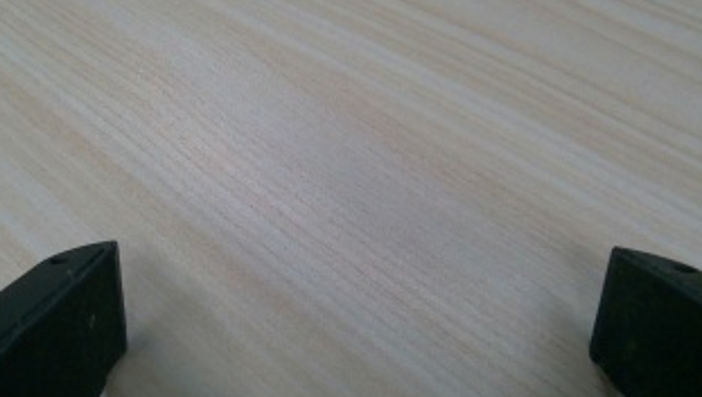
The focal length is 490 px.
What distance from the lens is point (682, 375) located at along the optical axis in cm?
7.4

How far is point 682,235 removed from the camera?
11.5cm

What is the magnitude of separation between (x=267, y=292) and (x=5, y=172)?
70 millimetres

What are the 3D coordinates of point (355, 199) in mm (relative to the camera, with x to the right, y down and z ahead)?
(1, 0, 112)

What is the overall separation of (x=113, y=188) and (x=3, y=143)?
0.03 metres

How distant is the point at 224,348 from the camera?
9.3cm

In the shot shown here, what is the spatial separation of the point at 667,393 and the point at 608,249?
0.133 ft

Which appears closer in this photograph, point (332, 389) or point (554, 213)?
point (332, 389)

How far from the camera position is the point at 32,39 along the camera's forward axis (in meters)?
0.13

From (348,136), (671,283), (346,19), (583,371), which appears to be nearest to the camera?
(671,283)

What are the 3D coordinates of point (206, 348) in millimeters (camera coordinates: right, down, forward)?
(-29, 30, 93)

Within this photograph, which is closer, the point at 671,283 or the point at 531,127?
the point at 671,283

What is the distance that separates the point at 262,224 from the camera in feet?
0.35

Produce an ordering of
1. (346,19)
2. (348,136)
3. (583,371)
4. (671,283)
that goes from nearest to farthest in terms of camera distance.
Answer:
(671,283) → (583,371) → (348,136) → (346,19)

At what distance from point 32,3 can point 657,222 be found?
174 millimetres

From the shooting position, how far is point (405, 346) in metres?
0.10

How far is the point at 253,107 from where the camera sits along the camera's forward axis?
0.12 meters

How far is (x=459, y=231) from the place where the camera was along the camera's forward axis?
110mm

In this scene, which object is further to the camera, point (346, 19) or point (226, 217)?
point (346, 19)

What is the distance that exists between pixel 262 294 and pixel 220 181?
3.0cm

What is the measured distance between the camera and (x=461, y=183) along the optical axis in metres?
0.12

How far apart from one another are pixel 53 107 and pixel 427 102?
0.10 meters

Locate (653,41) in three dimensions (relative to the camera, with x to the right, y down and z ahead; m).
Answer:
(0.083, -0.043, 0.146)
